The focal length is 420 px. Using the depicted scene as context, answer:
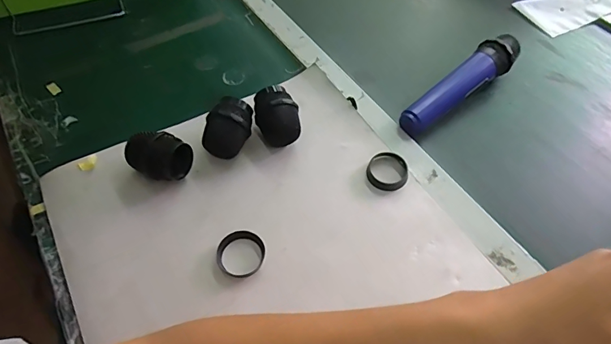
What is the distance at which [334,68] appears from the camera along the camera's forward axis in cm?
55.4

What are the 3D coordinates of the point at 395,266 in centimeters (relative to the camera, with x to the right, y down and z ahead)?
(8.4, 8.8, 39.4)

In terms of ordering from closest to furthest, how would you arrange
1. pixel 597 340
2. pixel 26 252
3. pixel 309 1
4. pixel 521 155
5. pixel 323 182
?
1. pixel 597 340
2. pixel 323 182
3. pixel 521 155
4. pixel 26 252
5. pixel 309 1

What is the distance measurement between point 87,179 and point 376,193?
30.4 centimetres

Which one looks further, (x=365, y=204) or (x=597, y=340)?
(x=365, y=204)

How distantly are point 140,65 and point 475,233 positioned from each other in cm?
46.4

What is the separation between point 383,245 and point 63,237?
310 millimetres

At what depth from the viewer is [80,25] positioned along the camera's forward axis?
0.610 m

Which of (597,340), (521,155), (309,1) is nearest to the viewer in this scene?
(597,340)

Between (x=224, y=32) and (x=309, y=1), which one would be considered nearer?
(x=224, y=32)

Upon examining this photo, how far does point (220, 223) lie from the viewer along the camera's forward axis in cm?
40.7

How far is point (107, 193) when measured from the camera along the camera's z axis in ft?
1.414

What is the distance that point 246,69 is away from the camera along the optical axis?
544mm

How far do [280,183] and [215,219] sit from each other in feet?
0.258

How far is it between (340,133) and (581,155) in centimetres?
31.8

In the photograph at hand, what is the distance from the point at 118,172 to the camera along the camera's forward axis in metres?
0.444

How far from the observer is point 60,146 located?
475mm

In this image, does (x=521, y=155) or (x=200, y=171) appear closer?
(x=200, y=171)

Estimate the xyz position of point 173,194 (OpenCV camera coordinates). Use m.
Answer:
(-0.135, 0.024, 0.432)

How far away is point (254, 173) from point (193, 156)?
0.066 m

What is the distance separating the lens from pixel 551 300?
234 millimetres

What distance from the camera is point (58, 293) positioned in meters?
0.377

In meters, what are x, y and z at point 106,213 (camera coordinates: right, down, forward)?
(-0.199, 0.042, 0.419)
